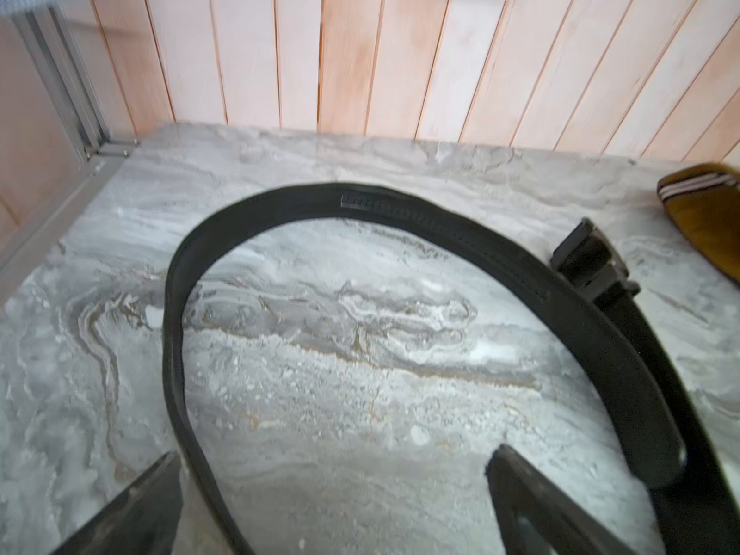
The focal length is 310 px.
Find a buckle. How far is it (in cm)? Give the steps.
Location: (587, 261)
Edges: (565, 238), (624, 293)
Size in pixels = sqrt((624 - 565)^2 + (293 - 238)^2) = 81 px
Actual size ≈ 6.3 cm
Depth = focal length * actual size / size in pixels = 310 * 6.3 / 81 = 24.1 cm
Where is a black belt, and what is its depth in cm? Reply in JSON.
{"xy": [578, 297], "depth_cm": 20.7}
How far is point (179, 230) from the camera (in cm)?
25.9
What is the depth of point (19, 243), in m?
0.237
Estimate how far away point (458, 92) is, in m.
0.386
